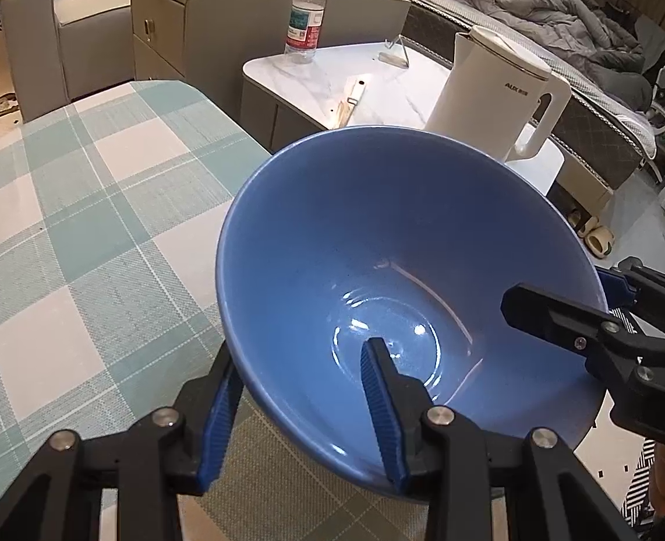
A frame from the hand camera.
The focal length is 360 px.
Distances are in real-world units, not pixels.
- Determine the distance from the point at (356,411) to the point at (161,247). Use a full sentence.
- The vector from the point at (356,411) to the point at (161,247) has a length of 7.0 in.
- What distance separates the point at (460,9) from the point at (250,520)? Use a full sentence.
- Between the point at (460,9) and the point at (250,520), the distance is 69.9 in.
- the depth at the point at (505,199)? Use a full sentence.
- From the look of it, the point at (505,199) is 6.8 in from the camera.
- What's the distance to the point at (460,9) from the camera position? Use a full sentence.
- In camera coordinates, the point at (460,9) has a depth of 47.4 in.
